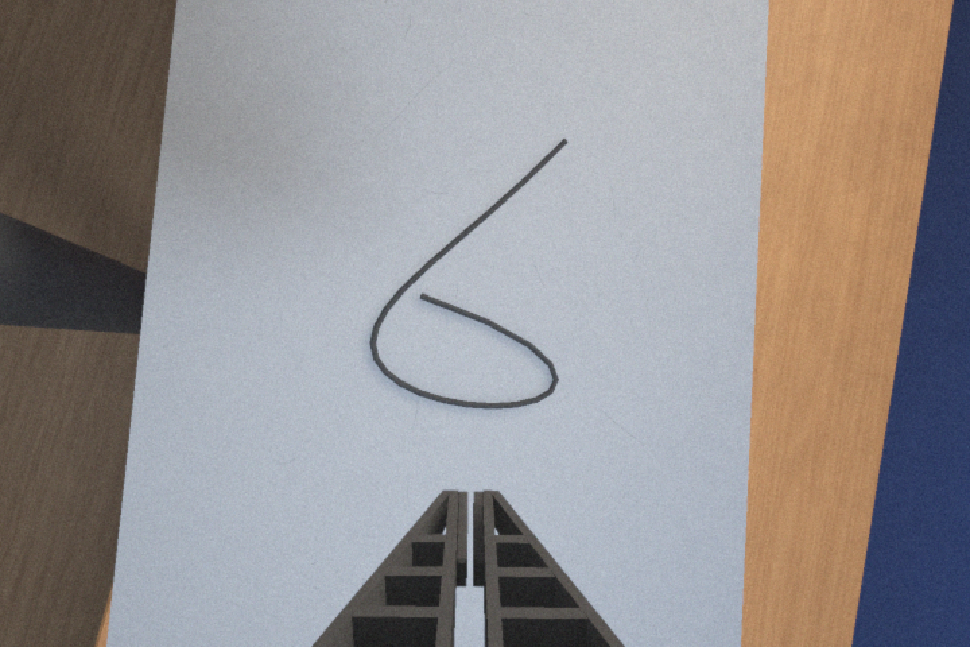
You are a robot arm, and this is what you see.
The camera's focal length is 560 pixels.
Question: relative position of the spot at pixel x=650, y=47 wrt fingertips in gripper coords
A: 14 cm left, 14 cm down, 39 cm forward
B: 14 cm right, 14 cm up, 39 cm forward
C: 14 cm right, 14 cm down, 39 cm forward
D: 14 cm left, 14 cm up, 39 cm forward
Answer: B

Question: How far is it from the fingertips to the spot at pixel x=175, y=549?
A: 31 cm
B: 127 cm
C: 258 cm
D: 62 cm
Answer: A

Question: Forward gap along the approach axis between gripper tips and the spot at pixel x=248, y=93?
A: 60 cm
B: 123 cm
C: 29 cm
Answer: C

Question: How far vertically does the spot at pixel x=248, y=93 sit from the gripper's forward line, in the gripper's own frame?
A: 10 cm down
B: 10 cm up
Answer: B

Question: How much left-right adjustment before the fingers are lined up with the spot at pixel x=248, y=93?
A: 14 cm left
B: 14 cm right
Answer: A

